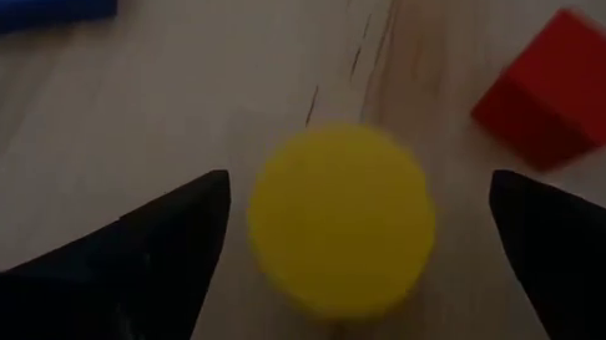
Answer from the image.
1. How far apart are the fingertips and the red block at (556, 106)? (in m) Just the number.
0.053
